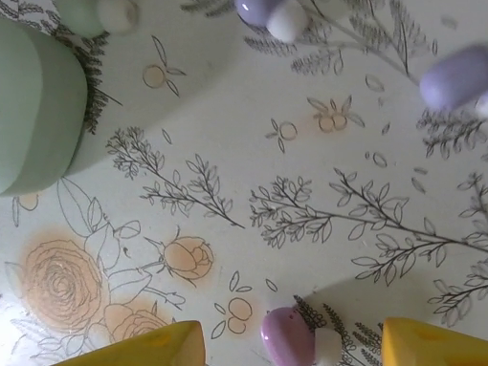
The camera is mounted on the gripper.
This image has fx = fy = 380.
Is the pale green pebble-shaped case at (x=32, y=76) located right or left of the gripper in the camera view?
left
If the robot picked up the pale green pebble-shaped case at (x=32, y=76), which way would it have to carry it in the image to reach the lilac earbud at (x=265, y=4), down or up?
up
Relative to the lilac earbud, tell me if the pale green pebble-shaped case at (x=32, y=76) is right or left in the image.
left
